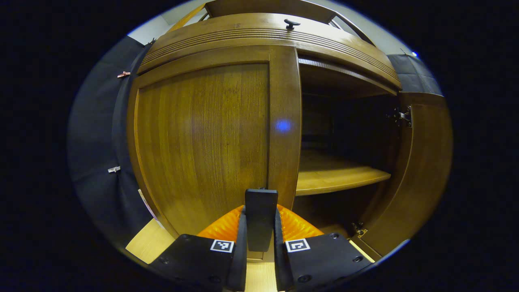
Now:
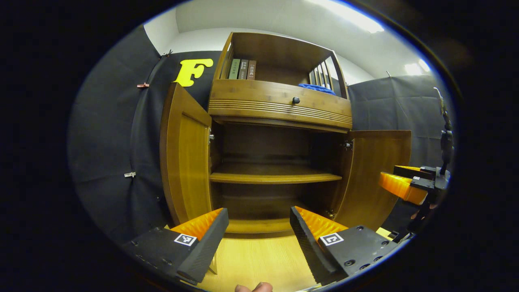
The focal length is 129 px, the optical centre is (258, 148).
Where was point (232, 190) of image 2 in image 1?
hidden
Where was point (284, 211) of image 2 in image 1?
hidden
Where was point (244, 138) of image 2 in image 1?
hidden
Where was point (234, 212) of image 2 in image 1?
hidden
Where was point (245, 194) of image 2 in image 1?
hidden
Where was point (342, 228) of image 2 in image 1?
on the gripper
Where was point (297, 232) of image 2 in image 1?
on the gripper
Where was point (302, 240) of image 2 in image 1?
on the gripper
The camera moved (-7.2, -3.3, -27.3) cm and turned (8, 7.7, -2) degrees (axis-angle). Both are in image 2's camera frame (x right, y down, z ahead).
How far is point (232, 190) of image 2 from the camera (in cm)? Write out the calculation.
In image 1: hidden, so can't triangulate
Depth by eye: about 71.2 cm
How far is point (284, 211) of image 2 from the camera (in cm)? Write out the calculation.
In image 1: hidden, so can't triangulate
Depth by eye: about 61.6 cm
